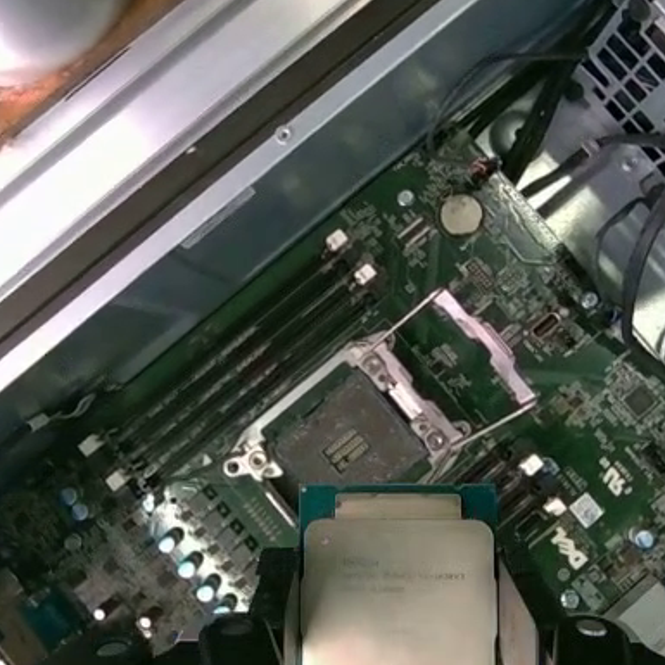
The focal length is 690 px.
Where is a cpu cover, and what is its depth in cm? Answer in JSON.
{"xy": [496, 351], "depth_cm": 32.4}
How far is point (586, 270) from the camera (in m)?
0.330
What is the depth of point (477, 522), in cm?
15.4
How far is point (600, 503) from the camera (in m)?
0.323
